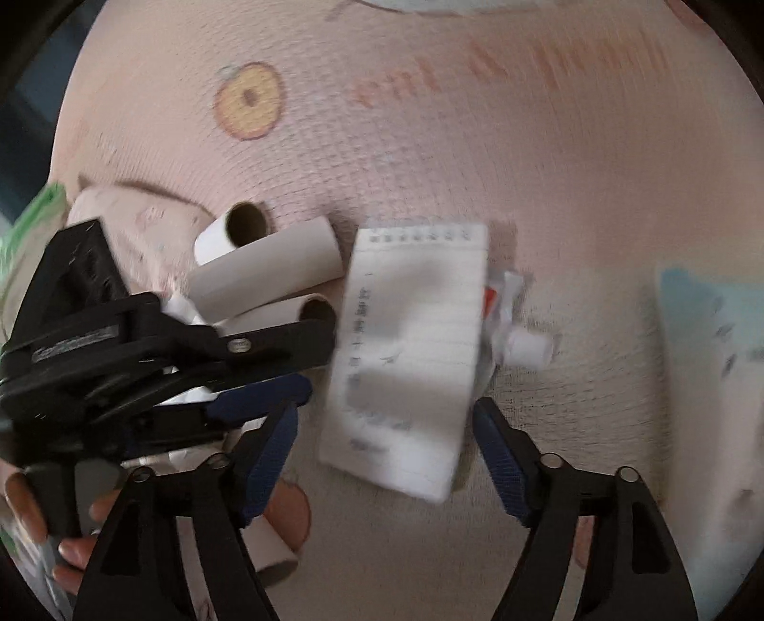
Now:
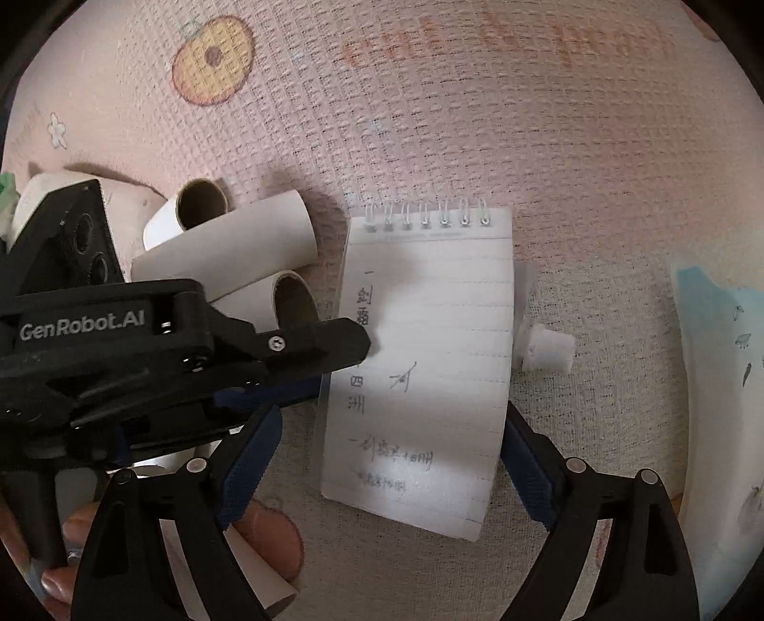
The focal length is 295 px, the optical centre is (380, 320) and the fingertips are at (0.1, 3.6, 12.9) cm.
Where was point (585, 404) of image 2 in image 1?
[566, 397]
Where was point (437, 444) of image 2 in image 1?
[418, 419]
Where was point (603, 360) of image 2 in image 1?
[585, 358]
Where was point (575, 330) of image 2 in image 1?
[558, 331]
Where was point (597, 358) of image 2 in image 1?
[579, 355]
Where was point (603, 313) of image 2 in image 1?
[586, 315]
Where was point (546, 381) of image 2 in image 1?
[529, 375]
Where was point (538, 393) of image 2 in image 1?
[521, 386]
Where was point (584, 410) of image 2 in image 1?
[565, 403]
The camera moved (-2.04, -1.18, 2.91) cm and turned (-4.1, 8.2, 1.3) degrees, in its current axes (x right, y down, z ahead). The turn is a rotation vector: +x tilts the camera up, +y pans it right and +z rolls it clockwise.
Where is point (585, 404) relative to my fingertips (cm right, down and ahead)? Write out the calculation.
Match in image 1: (566, 397)
Lens distortion: too large to triangulate
Depth by eye ~ 11.1 cm
Right of the camera ~ 9.7 cm
Down from the camera ~ 4.0 cm
Offset = (right, down, depth) - fingertips = (9.7, 4.0, 11.1) - (0.1, 3.6, 12.9) = (9.6, 0.4, -1.8) cm
Is that point where the fingertips would close? no
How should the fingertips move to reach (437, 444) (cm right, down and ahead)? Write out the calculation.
Match in image 1: (418, 419)
Lens distortion: small
With the camera's turn undone = (418, 419) rotated by (4.1, -8.2, -1.3) degrees = (377, 395)
Parallax in x = 377 - 437 = -60 px
Pixels from centre = 377 - 380 = -3 px
Depth = (focal length * move right - pixels from centre * move ahead) / parallax = (295 * (-2.04) - (-3) * 2.91) / (-60) = (-601.8 - (-8.73)) / (-60) = -593.07 / (-60) = 9.9 cm
Right of the camera ~ 2.1 cm
Down from the camera ~ 4.5 cm
Offset = (right, down, depth) - fingertips = (2.1, 4.5, 9.9) - (0.1, 3.6, 12.9) = (2.0, 0.9, -3.0) cm
Is that point where the fingertips would close? maybe
